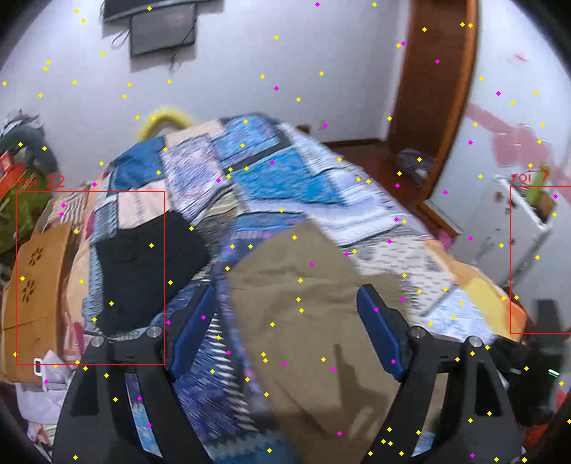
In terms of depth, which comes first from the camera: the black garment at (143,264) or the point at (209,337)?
point at (209,337)
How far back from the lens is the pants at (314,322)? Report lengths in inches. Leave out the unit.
8.6
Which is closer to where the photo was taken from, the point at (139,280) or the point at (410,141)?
point at (139,280)
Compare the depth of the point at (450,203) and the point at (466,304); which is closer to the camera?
point at (466,304)
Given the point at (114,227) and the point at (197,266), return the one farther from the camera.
point at (114,227)
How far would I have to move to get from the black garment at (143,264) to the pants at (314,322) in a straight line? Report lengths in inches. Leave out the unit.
14.0
